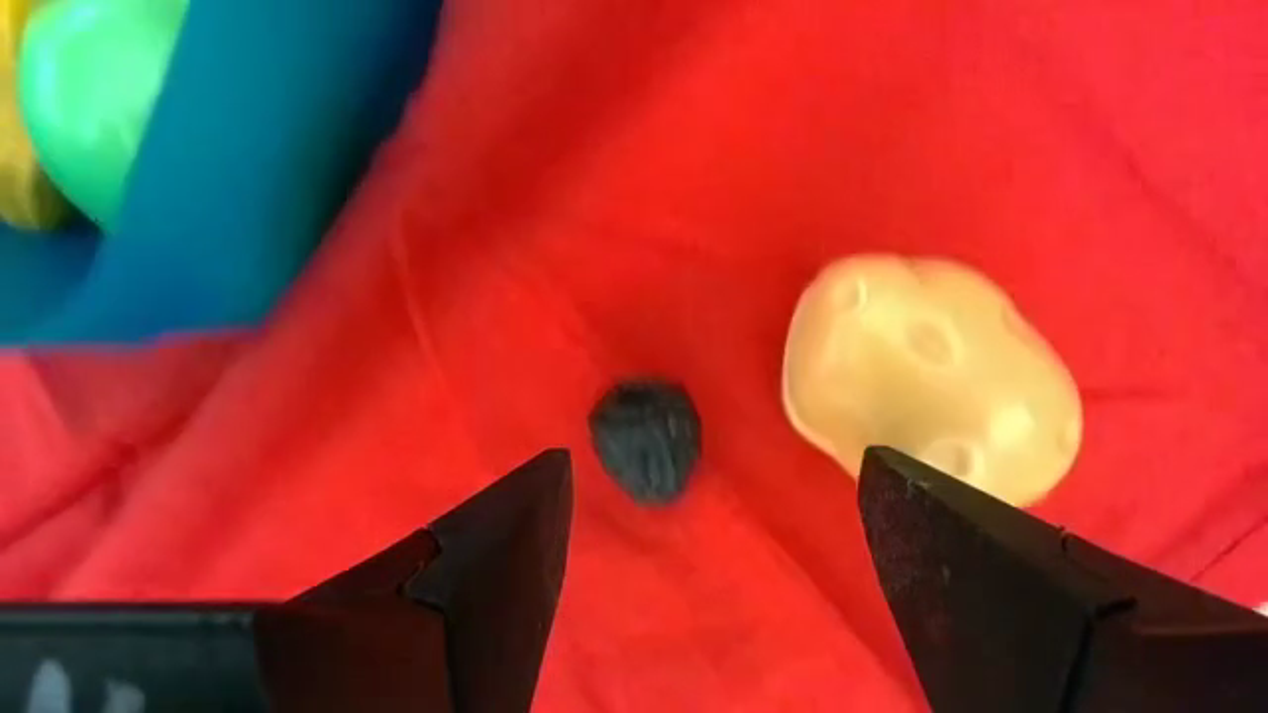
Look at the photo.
### Where should a text box go to avoid covering the tan potato, left or right? Return JSON.
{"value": "left"}

### To push the tan potato off the nearer of the photo's left and right edges, which side of it do I poke, right or left? Return JSON.
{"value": "left"}

